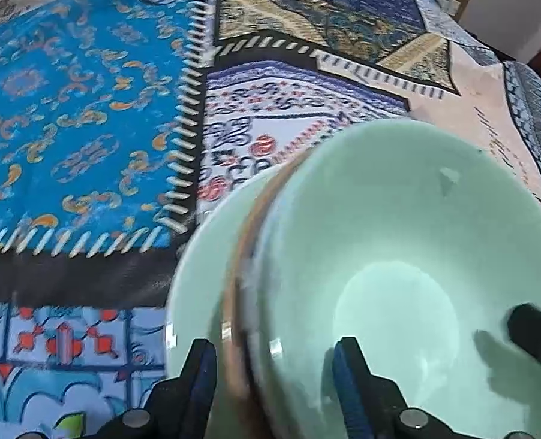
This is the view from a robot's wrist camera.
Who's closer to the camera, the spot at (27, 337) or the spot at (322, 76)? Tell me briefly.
That's the spot at (27, 337).

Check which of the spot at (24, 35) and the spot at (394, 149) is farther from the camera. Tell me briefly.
Farther: the spot at (24, 35)

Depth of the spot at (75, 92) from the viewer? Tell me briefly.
Maybe 216 mm.

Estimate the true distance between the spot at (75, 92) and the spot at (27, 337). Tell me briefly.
Looks like 161 mm.

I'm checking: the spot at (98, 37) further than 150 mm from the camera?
yes

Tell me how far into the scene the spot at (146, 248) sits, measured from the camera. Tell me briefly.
It's roughly 177 mm from the lens.

